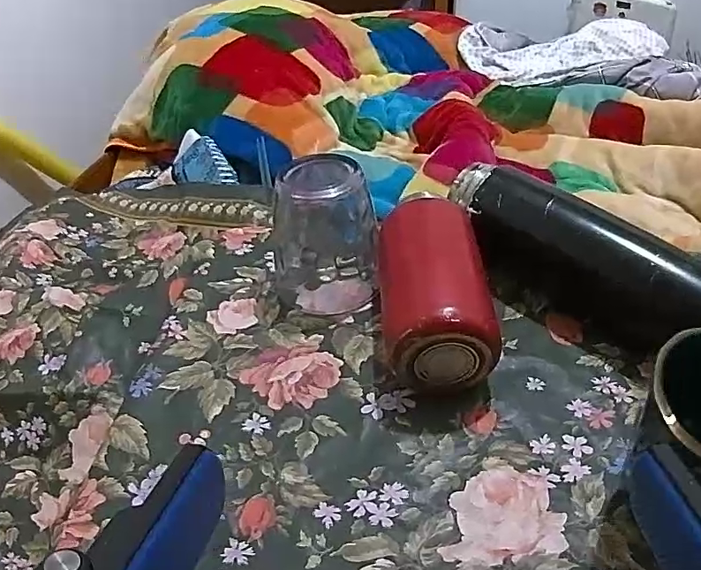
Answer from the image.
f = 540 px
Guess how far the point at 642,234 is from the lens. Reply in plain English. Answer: In this image, the depth of the point at 642,234 is roughly 0.288 meters.
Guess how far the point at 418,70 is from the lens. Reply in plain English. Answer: In this image, the depth of the point at 418,70 is roughly 0.968 meters.
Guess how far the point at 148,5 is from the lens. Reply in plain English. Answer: In this image, the depth of the point at 148,5 is roughly 1.734 meters.
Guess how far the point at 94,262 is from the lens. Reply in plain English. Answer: In this image, the depth of the point at 94,262 is roughly 0.525 meters.
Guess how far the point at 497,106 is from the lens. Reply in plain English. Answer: In this image, the depth of the point at 497,106 is roughly 0.794 meters.
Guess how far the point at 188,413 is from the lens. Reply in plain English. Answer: In this image, the depth of the point at 188,413 is roughly 0.297 meters.
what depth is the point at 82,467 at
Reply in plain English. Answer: The point at 82,467 is at a depth of 0.318 meters.
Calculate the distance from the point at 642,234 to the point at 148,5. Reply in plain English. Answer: A straight line from the point at 642,234 to the point at 148,5 would be 1.997 meters long.
